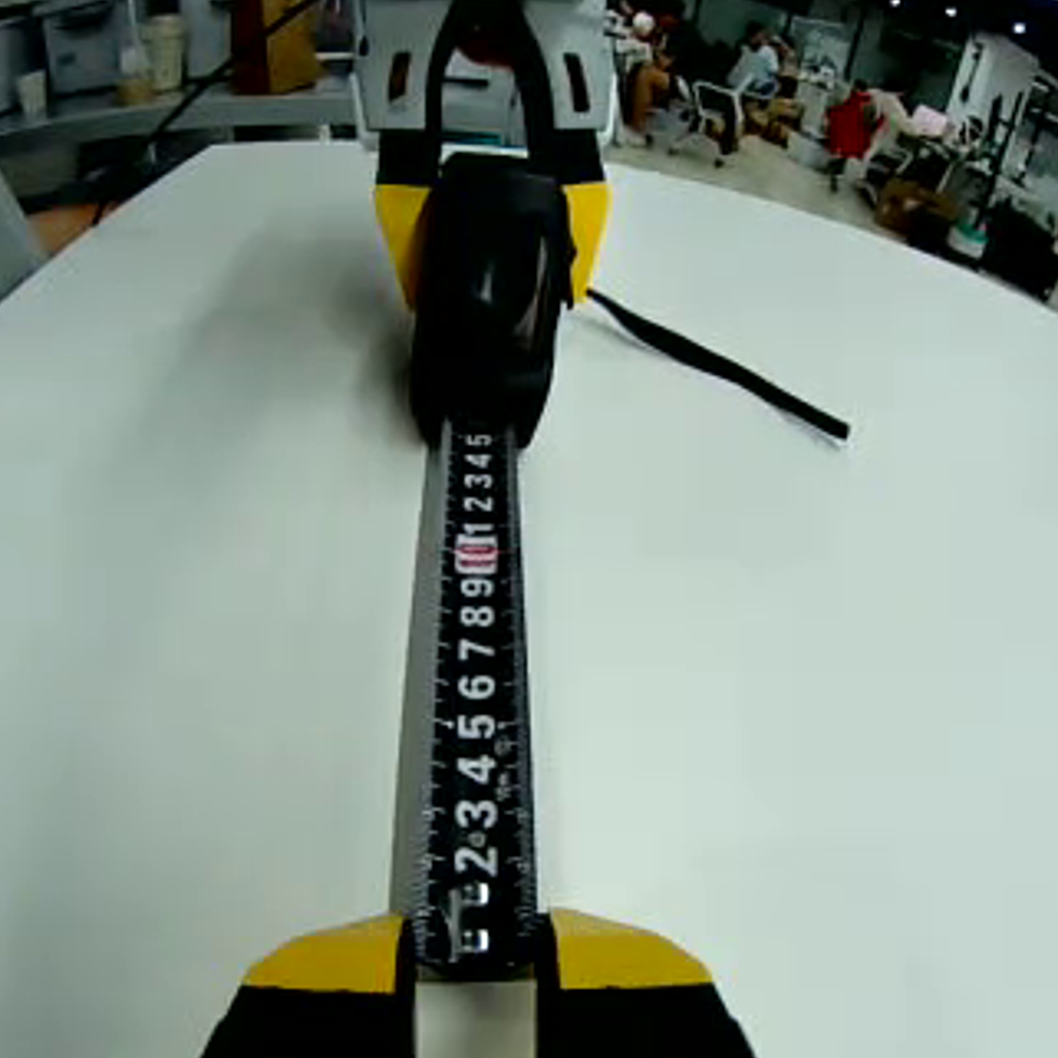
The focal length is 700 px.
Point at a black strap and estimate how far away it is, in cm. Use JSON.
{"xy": [641, 327], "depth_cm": 29.5}
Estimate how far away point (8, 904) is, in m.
0.11
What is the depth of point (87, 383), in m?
0.24
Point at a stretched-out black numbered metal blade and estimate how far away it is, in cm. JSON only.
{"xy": [469, 904], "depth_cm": 12.3}
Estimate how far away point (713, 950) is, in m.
0.13
